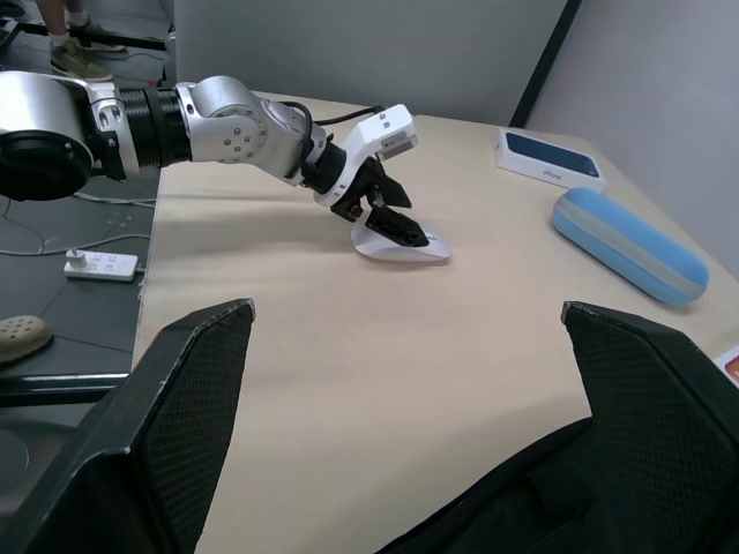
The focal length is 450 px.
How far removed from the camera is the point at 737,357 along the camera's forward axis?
0.45 meters

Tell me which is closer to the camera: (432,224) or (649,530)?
(649,530)

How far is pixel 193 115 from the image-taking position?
0.33m

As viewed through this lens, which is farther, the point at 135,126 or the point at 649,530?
the point at 135,126

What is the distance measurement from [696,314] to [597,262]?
125 millimetres

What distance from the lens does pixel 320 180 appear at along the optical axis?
1.350ft

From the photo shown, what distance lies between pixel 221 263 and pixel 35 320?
3.117 feet

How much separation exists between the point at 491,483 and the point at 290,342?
174 millimetres

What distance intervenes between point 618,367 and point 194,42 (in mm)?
737

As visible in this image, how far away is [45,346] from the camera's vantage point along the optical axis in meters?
1.07

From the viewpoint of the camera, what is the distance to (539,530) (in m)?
0.26

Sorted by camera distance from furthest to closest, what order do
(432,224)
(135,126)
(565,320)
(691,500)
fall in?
1. (432,224)
2. (135,126)
3. (565,320)
4. (691,500)

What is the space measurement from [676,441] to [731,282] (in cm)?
71.3

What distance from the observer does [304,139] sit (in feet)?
1.27

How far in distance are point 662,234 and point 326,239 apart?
15.58 inches

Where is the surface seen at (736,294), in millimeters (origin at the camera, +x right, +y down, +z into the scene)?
(486, 25, 589)

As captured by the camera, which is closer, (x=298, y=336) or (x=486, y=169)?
(x=298, y=336)

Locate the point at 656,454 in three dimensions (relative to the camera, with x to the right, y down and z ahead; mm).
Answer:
(45, 28, 70)

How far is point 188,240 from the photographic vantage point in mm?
401

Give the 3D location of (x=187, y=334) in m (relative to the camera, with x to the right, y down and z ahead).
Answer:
(-0.030, 0.010, 0.075)

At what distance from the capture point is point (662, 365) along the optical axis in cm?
7.0

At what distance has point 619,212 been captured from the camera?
54.3 cm

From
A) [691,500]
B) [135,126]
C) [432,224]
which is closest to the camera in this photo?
[691,500]
